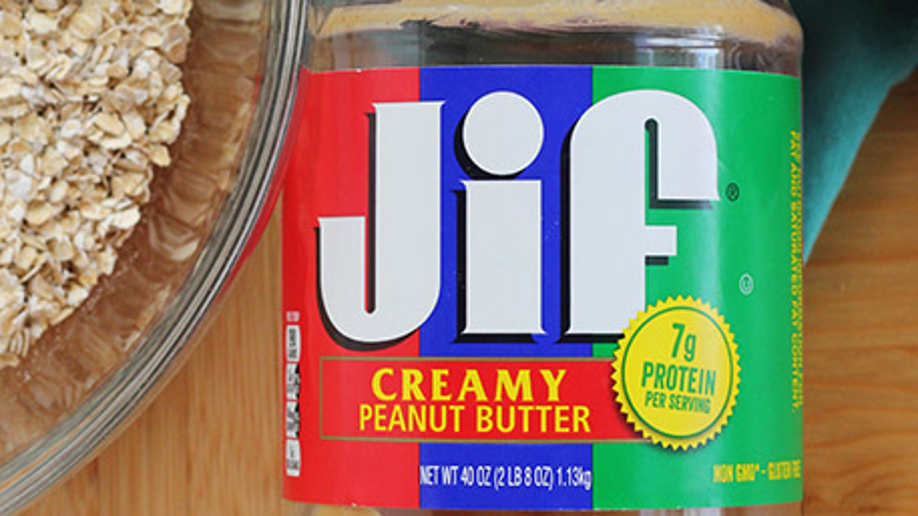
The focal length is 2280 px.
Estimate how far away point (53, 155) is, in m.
0.487
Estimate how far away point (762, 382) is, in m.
0.459
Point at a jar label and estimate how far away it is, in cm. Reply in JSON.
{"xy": [545, 288], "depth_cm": 44.5}
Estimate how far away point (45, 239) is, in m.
0.488
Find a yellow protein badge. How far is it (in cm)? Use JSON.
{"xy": [677, 372], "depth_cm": 44.7}
